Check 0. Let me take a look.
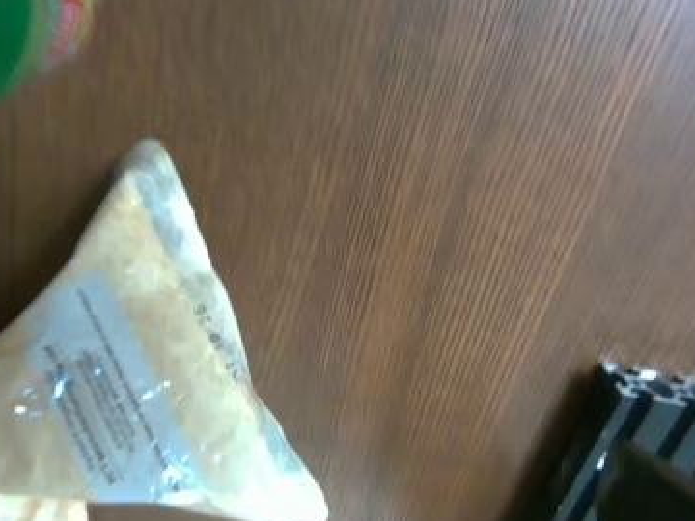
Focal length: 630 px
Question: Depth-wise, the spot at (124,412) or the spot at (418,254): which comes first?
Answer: spot at (124,412)

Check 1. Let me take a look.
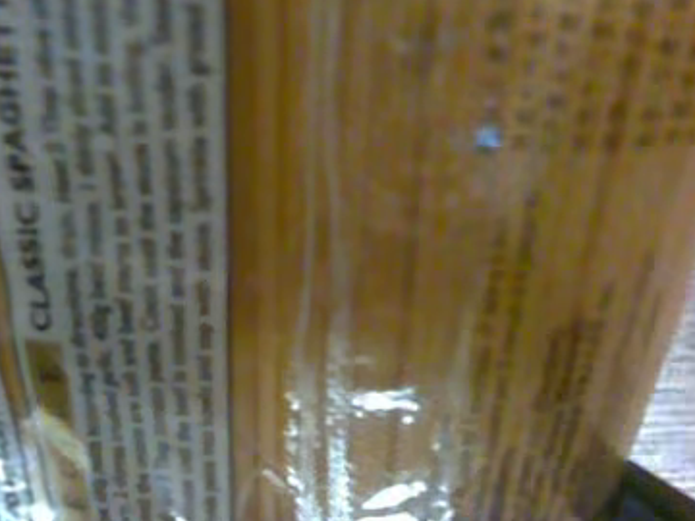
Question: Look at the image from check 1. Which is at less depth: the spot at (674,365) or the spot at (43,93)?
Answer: spot at (43,93)

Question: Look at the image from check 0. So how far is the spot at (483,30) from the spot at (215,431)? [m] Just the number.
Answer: 0.157

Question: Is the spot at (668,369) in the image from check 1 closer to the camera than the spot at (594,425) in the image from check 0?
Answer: yes

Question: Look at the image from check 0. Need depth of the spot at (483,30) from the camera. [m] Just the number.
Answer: 0.207

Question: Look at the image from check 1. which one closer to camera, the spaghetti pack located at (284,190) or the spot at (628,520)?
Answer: spaghetti pack located at (284,190)

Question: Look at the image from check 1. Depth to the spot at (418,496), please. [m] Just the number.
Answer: 0.060

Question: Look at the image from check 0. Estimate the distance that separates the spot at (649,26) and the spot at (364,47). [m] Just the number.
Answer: 0.092

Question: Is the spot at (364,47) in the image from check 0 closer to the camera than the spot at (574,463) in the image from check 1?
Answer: no

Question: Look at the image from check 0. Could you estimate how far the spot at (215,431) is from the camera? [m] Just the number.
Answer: 0.203

